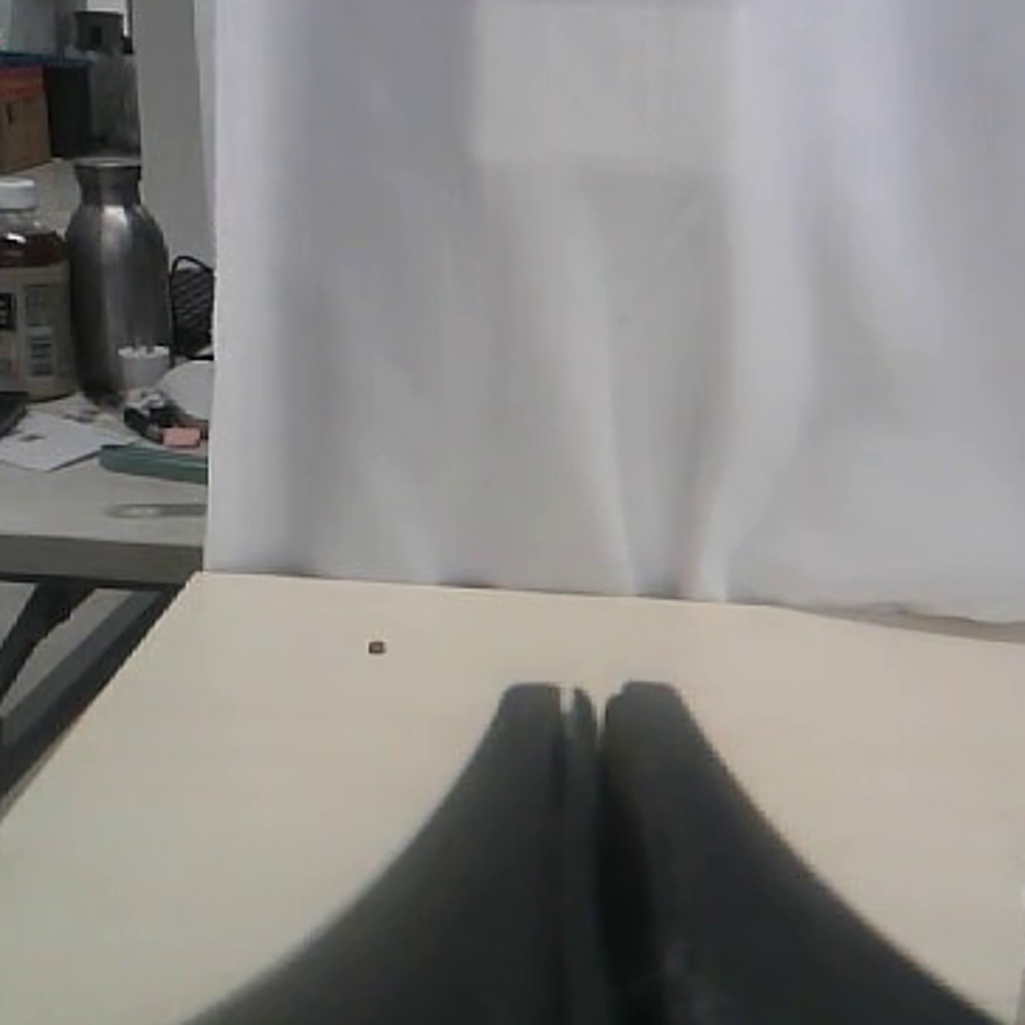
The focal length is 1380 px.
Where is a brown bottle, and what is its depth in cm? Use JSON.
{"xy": [23, 342], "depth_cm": 103.2}
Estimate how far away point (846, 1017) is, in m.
0.067
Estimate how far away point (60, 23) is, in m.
4.964
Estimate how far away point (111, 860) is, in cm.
49.9
